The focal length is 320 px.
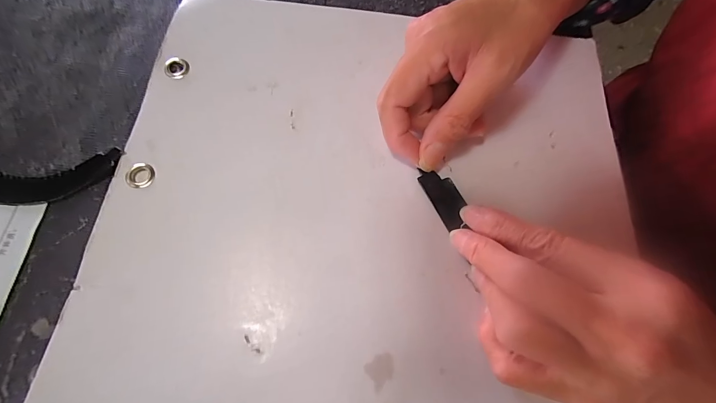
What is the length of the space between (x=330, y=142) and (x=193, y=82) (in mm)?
103

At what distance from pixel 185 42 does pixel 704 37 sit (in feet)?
1.143

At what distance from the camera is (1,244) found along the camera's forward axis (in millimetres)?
180

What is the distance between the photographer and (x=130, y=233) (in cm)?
18.3

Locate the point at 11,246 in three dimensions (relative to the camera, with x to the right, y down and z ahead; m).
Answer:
(-0.192, 0.025, 0.181)

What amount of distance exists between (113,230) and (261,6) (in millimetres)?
186

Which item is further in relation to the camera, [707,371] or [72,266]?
[72,266]

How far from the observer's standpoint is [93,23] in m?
0.235

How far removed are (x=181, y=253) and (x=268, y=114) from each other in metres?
0.101

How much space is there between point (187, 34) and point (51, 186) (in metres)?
0.130

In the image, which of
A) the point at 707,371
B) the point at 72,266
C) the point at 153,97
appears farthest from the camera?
the point at 153,97

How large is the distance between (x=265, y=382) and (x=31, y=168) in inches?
7.58

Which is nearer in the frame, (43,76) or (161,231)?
(161,231)

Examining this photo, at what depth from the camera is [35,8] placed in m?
0.241

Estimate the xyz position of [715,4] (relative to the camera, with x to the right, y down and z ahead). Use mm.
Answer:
(234, -129, 209)

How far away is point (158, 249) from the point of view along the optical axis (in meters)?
0.181

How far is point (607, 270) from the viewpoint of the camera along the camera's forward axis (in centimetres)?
13.2

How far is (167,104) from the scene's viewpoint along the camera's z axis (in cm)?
21.0

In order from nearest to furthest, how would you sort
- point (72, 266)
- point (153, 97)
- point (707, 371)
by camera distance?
1. point (707, 371)
2. point (72, 266)
3. point (153, 97)

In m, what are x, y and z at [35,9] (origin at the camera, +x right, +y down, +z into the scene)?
(-0.239, -0.143, 0.241)

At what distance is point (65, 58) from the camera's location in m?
0.223

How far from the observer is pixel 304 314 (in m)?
0.174

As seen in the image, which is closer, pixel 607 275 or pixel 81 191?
pixel 607 275
